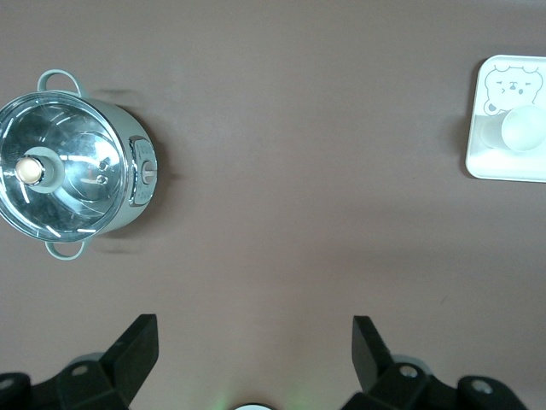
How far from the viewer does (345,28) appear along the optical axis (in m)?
0.602

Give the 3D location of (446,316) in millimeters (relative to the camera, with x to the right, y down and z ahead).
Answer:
(350, 221, 673)

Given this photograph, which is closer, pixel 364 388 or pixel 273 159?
pixel 364 388

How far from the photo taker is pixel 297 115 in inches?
24.77

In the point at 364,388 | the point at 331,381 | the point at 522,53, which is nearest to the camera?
the point at 364,388

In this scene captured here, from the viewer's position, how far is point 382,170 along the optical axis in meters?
0.637

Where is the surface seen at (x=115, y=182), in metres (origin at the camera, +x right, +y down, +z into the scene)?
(-0.275, -0.045, 0.565)

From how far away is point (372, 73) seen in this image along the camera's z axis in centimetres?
61.2

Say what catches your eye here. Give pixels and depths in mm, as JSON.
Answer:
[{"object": "pot", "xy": [72, 165], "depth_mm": 587}]

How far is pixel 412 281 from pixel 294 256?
243mm

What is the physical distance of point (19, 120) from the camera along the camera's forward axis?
535mm

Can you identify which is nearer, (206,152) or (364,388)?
(364,388)

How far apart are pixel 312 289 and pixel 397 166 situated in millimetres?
296

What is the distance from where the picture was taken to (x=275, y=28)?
0.608 meters

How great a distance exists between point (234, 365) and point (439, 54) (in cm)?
74.2

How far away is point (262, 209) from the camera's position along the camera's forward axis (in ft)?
2.161

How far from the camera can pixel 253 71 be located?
2.038 ft

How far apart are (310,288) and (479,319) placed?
350 mm
